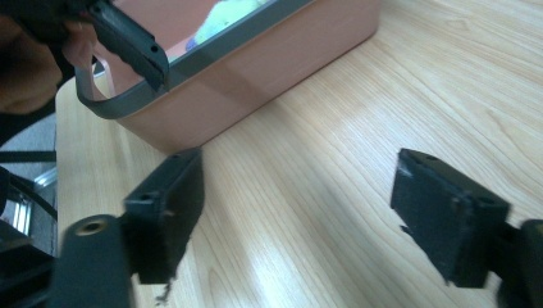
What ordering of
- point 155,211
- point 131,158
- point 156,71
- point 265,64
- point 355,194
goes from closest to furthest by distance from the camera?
point 155,211 → point 156,71 → point 355,194 → point 265,64 → point 131,158

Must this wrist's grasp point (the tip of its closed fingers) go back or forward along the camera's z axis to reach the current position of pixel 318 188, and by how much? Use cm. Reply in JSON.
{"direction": "forward", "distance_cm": 9.1}

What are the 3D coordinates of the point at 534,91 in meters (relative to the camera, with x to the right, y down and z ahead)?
(0.182, -0.043, 0.191)

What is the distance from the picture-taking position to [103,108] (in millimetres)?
186

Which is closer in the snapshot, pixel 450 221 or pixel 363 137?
pixel 450 221

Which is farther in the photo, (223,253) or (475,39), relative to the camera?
(475,39)

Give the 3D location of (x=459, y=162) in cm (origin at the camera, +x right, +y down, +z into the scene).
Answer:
(12.5, 0.6, 18.3)

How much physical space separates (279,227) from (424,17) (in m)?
0.23

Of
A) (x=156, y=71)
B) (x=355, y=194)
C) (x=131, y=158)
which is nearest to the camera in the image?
(x=156, y=71)

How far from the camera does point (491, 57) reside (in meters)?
0.21

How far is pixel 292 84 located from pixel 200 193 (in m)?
0.18

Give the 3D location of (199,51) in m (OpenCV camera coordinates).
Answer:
(-0.048, -0.067, 0.184)

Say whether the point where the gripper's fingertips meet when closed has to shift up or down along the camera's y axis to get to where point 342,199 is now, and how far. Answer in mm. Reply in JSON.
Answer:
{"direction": "down", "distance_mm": 25}

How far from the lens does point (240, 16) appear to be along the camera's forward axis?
25.3cm

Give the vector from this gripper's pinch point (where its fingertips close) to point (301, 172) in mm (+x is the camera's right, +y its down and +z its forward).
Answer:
(15, 8, 102)

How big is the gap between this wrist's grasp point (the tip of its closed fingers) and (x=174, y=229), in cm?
5.3

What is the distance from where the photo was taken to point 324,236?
7.29 inches

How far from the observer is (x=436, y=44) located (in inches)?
9.32

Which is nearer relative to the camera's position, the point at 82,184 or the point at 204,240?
the point at 204,240

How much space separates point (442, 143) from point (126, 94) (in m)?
0.22

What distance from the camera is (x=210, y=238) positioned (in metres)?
0.21

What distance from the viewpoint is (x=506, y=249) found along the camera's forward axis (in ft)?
0.21

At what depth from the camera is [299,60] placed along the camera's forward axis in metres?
0.24

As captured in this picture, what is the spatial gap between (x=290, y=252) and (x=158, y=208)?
0.14 meters

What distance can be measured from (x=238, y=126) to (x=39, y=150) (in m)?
1.40

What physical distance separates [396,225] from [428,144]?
6.4 centimetres

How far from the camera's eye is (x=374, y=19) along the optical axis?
0.25 meters
